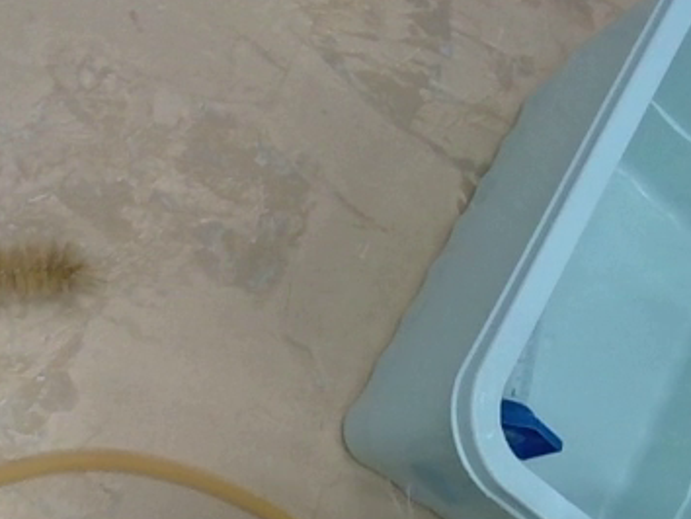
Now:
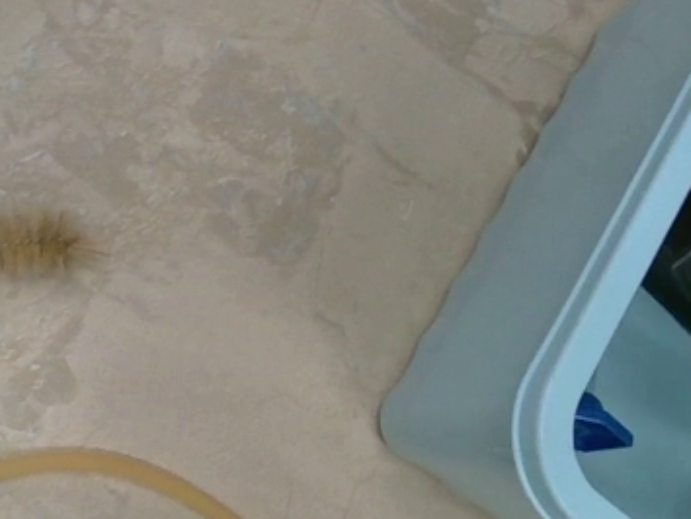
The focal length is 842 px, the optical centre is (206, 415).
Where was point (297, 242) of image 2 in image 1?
[269, 275]
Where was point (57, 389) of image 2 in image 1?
[60, 398]
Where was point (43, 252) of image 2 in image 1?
[51, 278]
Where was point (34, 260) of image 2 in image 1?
[42, 284]
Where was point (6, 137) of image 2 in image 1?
[18, 180]
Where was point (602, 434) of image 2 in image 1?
[535, 439]
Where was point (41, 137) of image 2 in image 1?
[49, 181]
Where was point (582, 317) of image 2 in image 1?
[505, 319]
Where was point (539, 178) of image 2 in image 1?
[476, 221]
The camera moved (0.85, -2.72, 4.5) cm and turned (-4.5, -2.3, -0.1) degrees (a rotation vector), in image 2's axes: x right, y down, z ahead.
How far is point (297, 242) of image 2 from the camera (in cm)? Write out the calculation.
In image 1: (269, 275)
Lens distortion: small
Without the rotation = (269, 275) rotated by (4.5, 2.3, 0.1) degrees = (305, 205)
Disparity in y = 205 - 242 = -37 px
Pixels from centre = 205 - 415 = -210 px
Depth = (focal length * move down - pixels from centre * move ahead) / disparity = (842 * (-2.72) - (-210) * 4.5) / (-37) = (-2290.24 - (-945)) / (-37) = -1345.24 / (-37) = 36.4 cm
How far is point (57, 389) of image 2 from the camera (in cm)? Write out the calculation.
In image 1: (60, 398)
Lens distortion: small
Without the rotation = (60, 398) rotated by (4.5, 2.3, 0.1) degrees = (94, 332)
Disparity in y = 332 - 389 = -57 px
Pixels from centre = 332 - 415 = -83 px
Depth = (focal length * move down - pixels from centre * move ahead) / disparity = (842 * (-2.72) - (-83) * 4.5) / (-57) = (-2290.24 - (-373.5)) / (-57) = -1916.74 / (-57) = 33.6 cm
